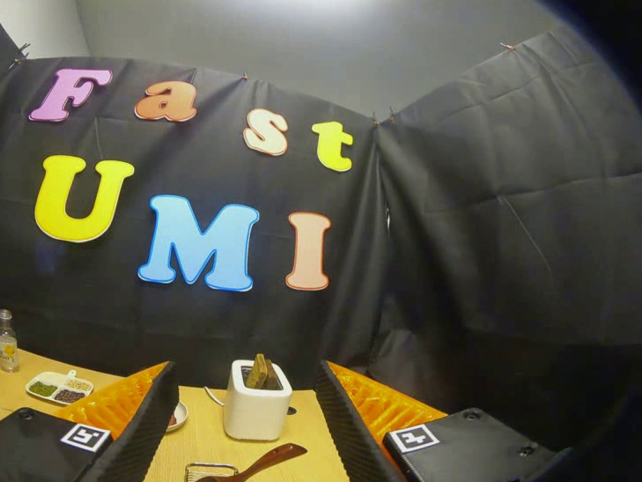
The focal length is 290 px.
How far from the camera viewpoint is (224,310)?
32.42 inches

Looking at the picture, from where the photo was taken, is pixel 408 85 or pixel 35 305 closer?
pixel 35 305

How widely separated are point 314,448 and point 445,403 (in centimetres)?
46.8

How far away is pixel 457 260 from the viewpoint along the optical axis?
2.735 ft

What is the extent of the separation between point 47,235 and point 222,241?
1.916 ft

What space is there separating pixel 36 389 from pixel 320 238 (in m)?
1.030

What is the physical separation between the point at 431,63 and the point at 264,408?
2.778 meters

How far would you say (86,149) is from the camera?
0.647 metres

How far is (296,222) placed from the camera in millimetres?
990

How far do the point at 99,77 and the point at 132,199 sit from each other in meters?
0.645

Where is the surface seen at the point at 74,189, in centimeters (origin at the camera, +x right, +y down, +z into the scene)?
(-75.1, -19.6, 62.2)

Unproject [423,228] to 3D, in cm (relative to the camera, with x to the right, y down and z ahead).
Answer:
(38.2, -5.2, 100.2)

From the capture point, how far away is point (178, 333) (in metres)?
0.744

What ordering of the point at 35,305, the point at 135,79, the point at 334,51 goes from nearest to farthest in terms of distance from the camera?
1. the point at 35,305
2. the point at 135,79
3. the point at 334,51

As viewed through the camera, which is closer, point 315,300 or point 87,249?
point 87,249

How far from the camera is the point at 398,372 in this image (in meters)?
0.867

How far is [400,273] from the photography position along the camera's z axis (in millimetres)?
1057

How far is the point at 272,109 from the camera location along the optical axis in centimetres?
107.0

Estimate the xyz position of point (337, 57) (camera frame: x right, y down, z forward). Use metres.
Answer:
(0.221, -1.460, 1.624)

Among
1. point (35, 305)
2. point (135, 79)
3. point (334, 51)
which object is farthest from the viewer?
point (334, 51)

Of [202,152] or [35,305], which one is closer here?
[35,305]

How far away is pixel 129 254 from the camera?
711mm

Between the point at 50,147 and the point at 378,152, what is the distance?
4.561 ft
